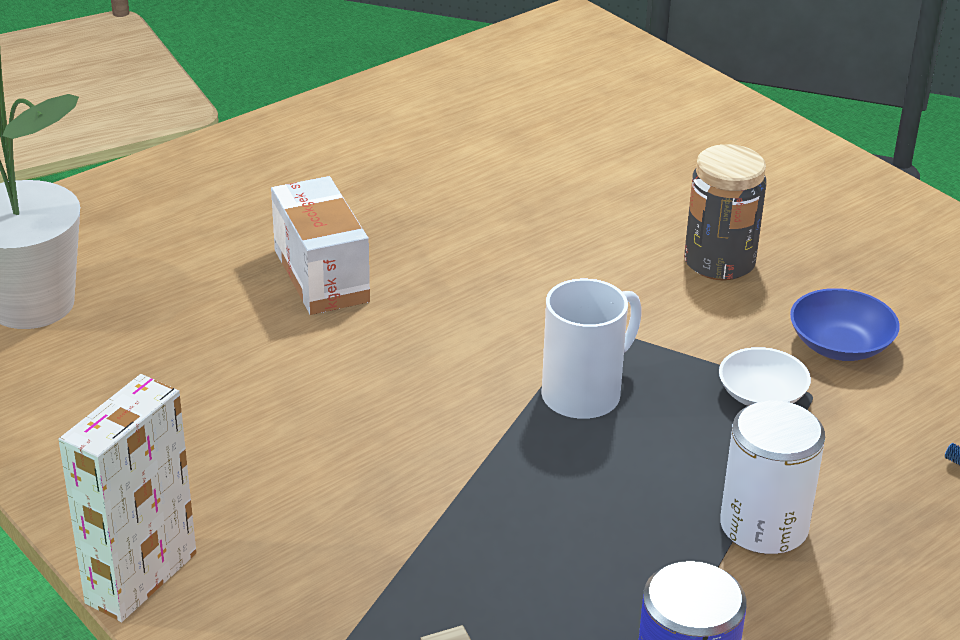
the bowl near 844,323 distance to camera: 1.72 metres
pixel 571,534 distance to camera: 1.48 metres
the box near 129,496 distance to camera: 1.35 metres
the mug near 586,349 distance to camera: 1.56 metres
the can near 771,477 distance to camera: 1.41 metres
